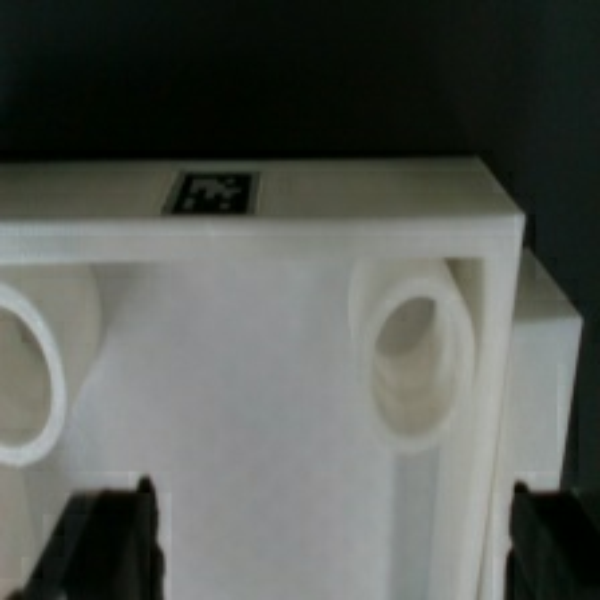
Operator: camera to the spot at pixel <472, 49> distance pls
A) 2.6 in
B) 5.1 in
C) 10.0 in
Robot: B)
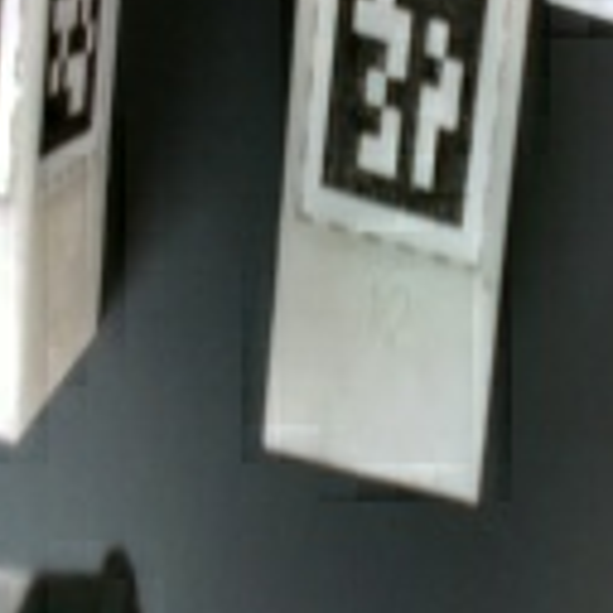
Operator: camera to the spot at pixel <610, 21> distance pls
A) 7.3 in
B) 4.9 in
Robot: B)
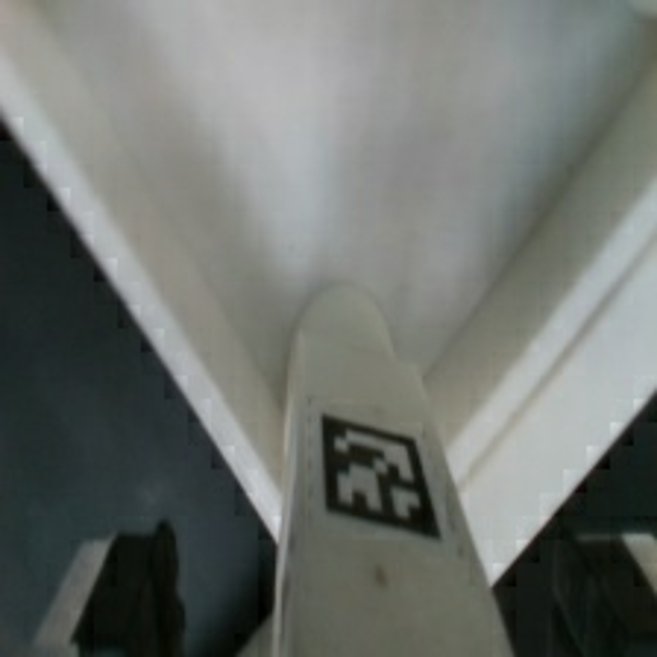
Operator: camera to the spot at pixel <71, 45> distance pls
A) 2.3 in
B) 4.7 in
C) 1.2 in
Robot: B)
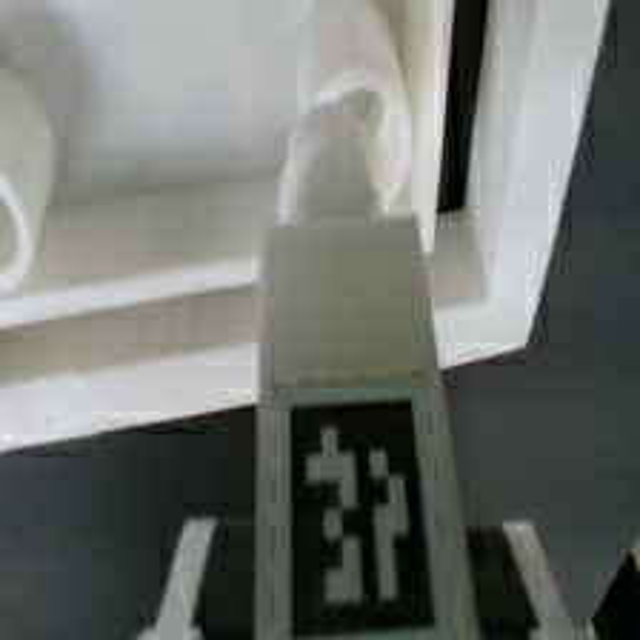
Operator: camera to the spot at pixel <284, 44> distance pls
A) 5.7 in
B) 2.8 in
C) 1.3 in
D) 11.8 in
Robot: A)
